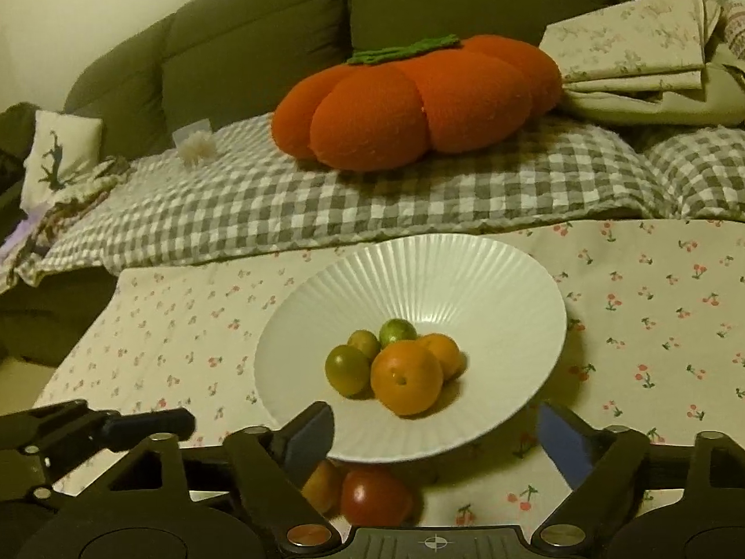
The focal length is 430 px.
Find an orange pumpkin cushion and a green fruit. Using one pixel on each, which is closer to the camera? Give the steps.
Orange pumpkin cushion: at (454, 98), depth ≈ 38.7 cm
Green fruit: at (348, 365), depth ≈ 26.3 cm
Compare the depths: 26.3 < 38.7
Closer to the camera: green fruit
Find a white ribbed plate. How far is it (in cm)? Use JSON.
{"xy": [473, 289], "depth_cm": 32.5}
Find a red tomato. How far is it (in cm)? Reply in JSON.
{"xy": [373, 498], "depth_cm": 20.3}
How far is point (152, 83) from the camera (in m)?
0.908
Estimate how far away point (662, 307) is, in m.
0.300
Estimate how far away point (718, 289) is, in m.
0.296
